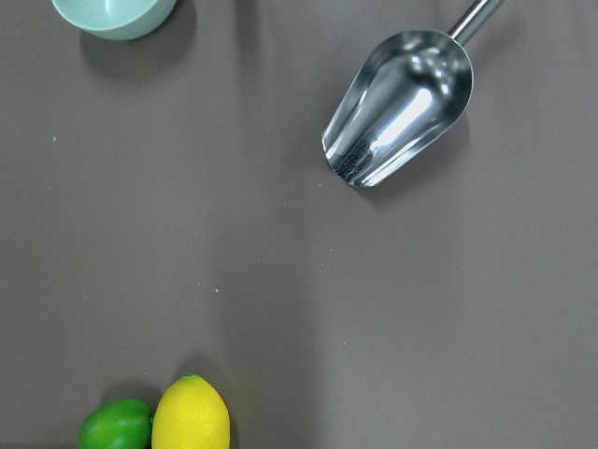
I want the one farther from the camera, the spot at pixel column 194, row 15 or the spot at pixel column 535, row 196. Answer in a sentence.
The spot at pixel column 194, row 15 is deeper.

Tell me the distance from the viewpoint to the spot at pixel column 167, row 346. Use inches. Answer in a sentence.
I'd say 17 inches.

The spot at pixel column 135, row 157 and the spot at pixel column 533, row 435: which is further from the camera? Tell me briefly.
Looks like the spot at pixel column 135, row 157.

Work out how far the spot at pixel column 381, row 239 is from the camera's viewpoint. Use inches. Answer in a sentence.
It's roughly 16 inches from the lens.

